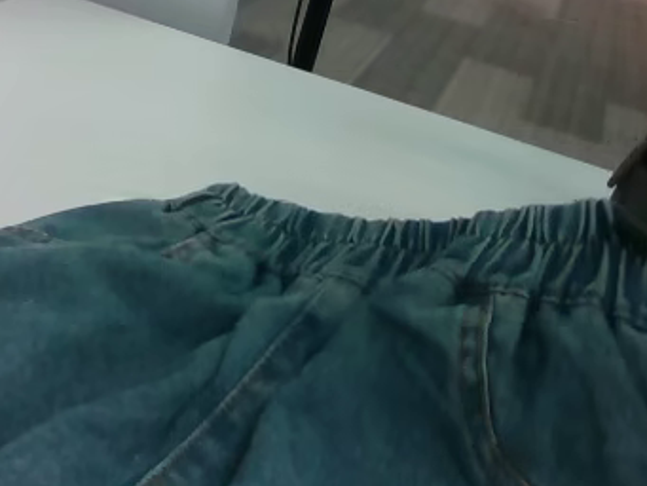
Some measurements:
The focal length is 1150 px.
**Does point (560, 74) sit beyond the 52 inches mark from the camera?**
Yes

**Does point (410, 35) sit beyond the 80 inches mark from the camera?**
Yes

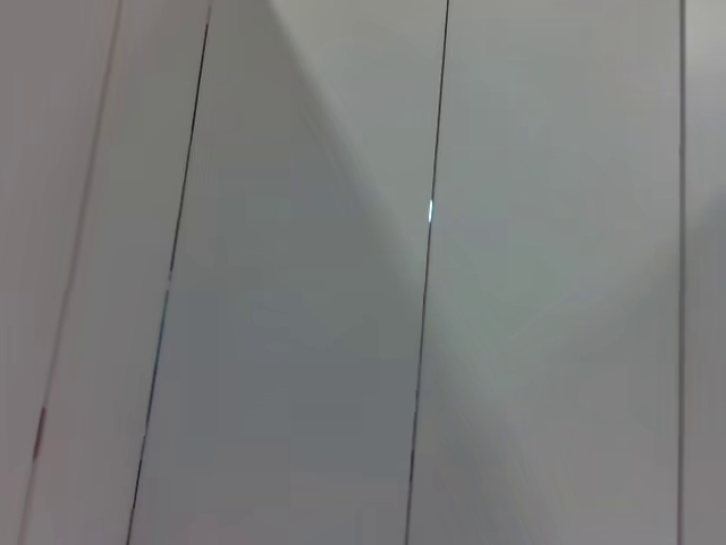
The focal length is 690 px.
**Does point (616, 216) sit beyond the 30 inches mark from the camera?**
Yes

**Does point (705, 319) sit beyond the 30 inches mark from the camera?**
Yes

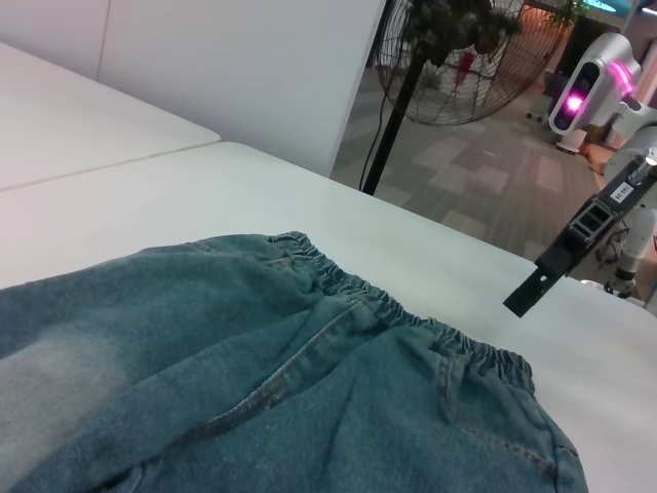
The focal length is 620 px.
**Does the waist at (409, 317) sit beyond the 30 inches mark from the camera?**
No

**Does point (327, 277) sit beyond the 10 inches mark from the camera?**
Yes

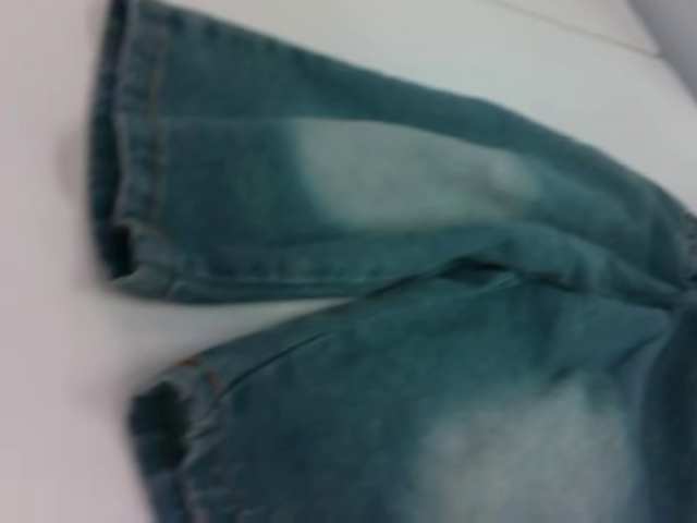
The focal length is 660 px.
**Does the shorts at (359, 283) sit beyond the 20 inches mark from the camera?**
No

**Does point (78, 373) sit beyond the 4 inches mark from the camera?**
Yes

